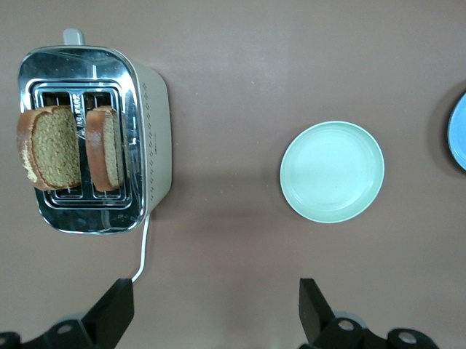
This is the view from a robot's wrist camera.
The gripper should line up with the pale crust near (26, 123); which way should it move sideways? left
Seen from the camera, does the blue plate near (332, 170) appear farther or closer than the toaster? farther
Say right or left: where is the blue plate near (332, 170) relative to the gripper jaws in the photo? right
